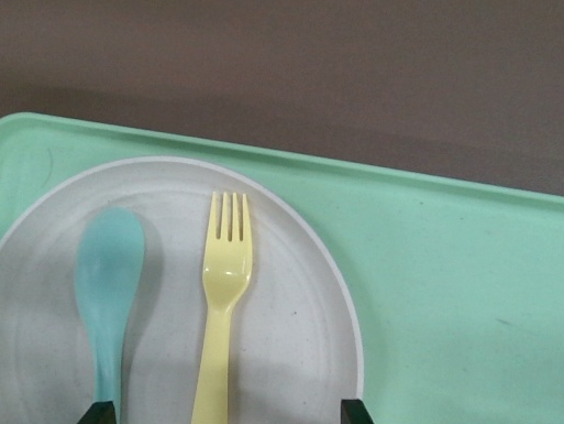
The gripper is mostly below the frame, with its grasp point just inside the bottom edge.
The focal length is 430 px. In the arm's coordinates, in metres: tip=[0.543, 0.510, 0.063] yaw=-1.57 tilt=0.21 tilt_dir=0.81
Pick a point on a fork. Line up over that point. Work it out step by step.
Fork: pixel (214, 356)
Going straight down, the gripper lands at: (251, 376)
Error right in the image ≈ -0.018 m
Error up in the image ≈ 0.011 m
Image right, in the arm's axes = (cos(yaw), sin(yaw)) = (cos(-1.57), sin(-1.57)) = (0.001, -1.000)
Image up, in the arm's axes = (-sin(yaw), cos(yaw)) = (1.000, 0.001)
Move = error right · image right + error up · image up = -0.018 · (0.001, -1.000) + 0.011 · (1.000, 0.001) = (0.011, 0.018) m
Target = tip + move = (0.543, 0.510) + (0.011, 0.018) = (0.554, 0.528) m
Length of the move = √(0.011² + 0.018²) = 0.021 m
Lined up before the move (within 0.02 m)? 0.021 ≥ 0.02, so no
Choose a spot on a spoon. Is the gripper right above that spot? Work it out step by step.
Spoon: pixel (108, 290)
Going straight down, the gripper lands at: (251, 376)
Error right in the image ≈ -0.069 m
Error up in the image ≈ 0.045 m
Image right, in the arm's axes = (cos(yaw), sin(yaw)) = (cos(-1.57), sin(-1.57)) = (0.001, -1.000)
Image up, in the arm's axes = (-sin(yaw), cos(yaw)) = (1.000, 0.001)
Move = error right · image right + error up · image up = -0.069 · (0.001, -1.000) + 0.045 · (1.000, 0.001) = (0.045, 0.069) m
Target = tip + move = (0.543, 0.510) + (0.045, 0.069) = (0.588, 0.579) m
Length of the move = √(0.045² + 0.069²) = 0.082 m
Lined up (within 0.02 m)? 0.082 ≥ 0.02, so no
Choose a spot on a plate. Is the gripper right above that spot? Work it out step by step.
Plate: pixel (299, 310)
Going straight down, the gripper lands at: (251, 376)
Error right in the image ≈ 0.025 m
Error up in the image ≈ 0.034 m
Image right, in the arm's axes = (cos(yaw), sin(yaw)) = (cos(-1.57), sin(-1.57)) = (0.001, -1.000)
Image up, in the arm's axes = (-sin(yaw), cos(yaw)) = (1.000, 0.001)
Move = error right · image right + error up · image up = 0.025 · (0.001, -1.000) + 0.034 · (1.000, 0.001) = (0.034, -0.025) m
Target = tip + move = (0.543, 0.510) + (0.034, -0.025) = (0.577, 0.485) m
Length of the move = √(0.034² + (-0.025)²) = 0.042 m
Lined up (within 0.02 m)? 0.042 ≥ 0.02, so no
